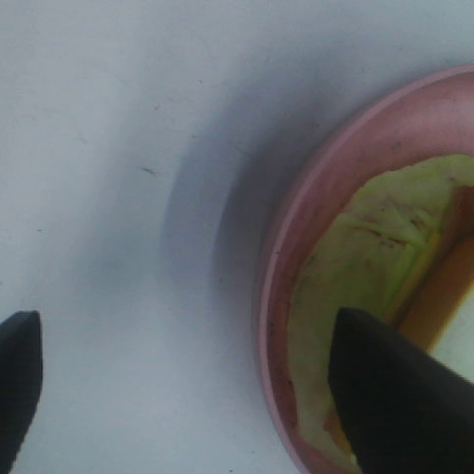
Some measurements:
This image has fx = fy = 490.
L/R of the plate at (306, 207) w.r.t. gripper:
right
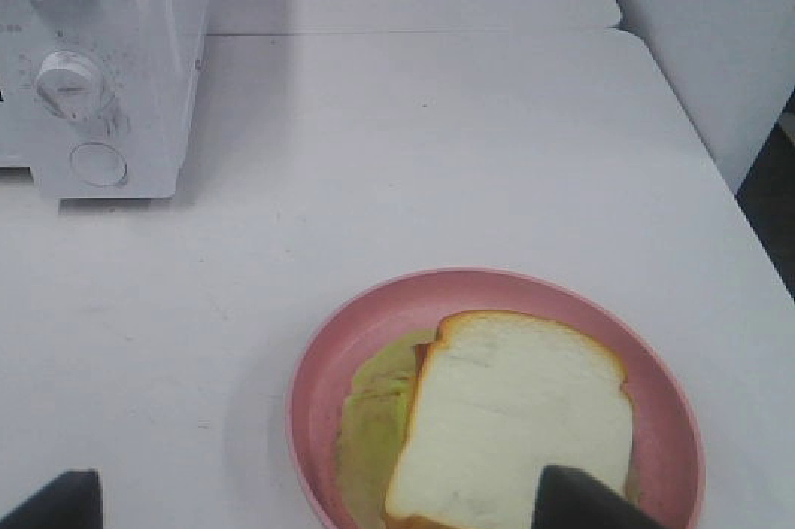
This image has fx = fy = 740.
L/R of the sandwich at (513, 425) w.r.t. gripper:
right
